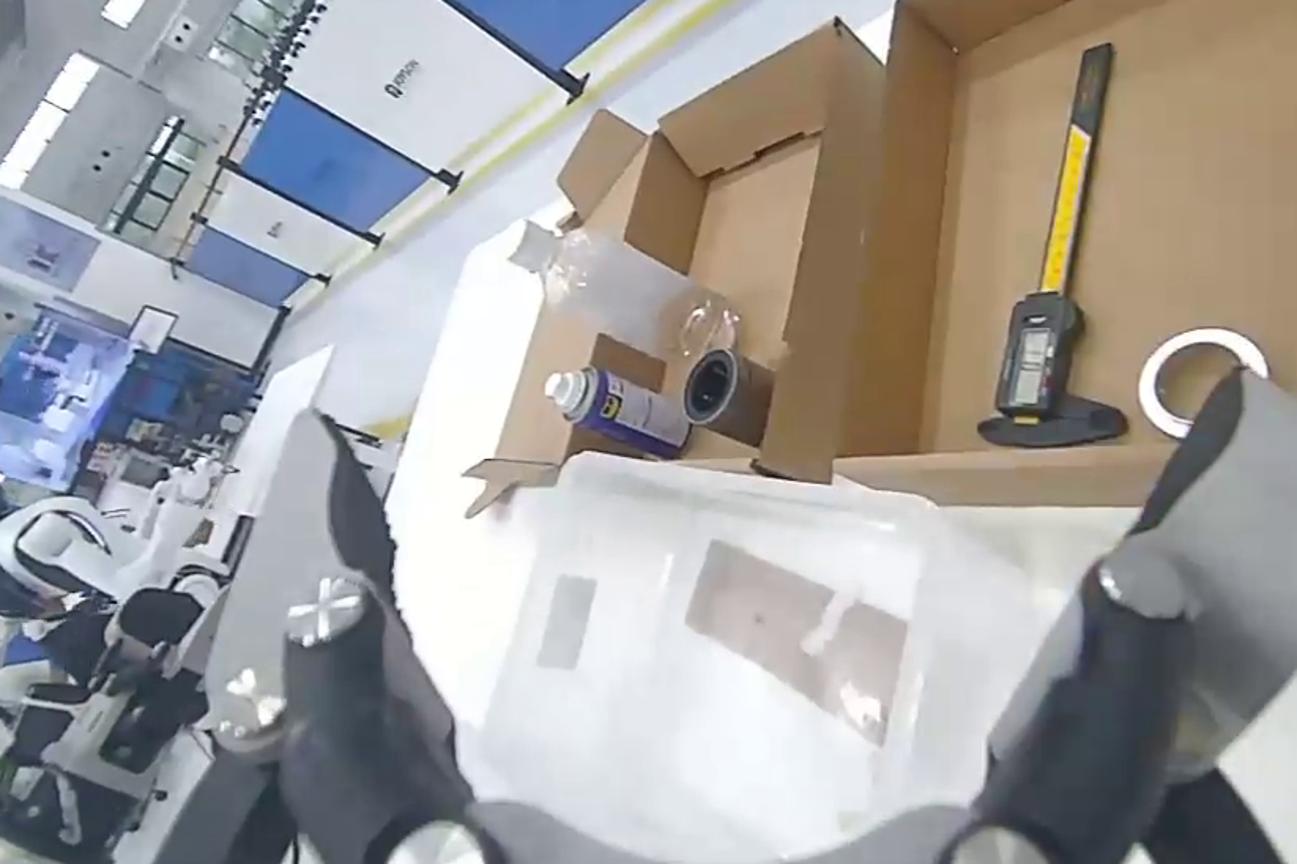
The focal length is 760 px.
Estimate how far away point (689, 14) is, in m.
2.868
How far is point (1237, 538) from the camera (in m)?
0.083
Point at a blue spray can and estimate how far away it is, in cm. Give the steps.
Pixel: (653, 423)
Edge pixels: (549, 381), (687, 436)
Span in the image = √((687 − 549)² + (436 − 381)²) = 149 px
Real span ≈ 10.9 cm
Depth = focal length × real span / span in the image = 760 × 10.9 / 149 = 55.6 cm
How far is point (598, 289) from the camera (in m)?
0.499
